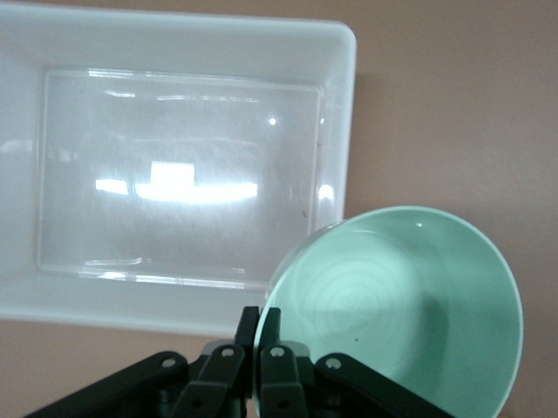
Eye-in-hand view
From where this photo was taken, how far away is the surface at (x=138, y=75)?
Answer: 0.349 metres
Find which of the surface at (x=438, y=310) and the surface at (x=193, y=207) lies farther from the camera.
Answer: the surface at (x=193, y=207)
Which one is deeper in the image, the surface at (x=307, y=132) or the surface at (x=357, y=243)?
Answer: the surface at (x=307, y=132)
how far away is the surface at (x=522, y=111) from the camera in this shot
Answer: 0.348 metres
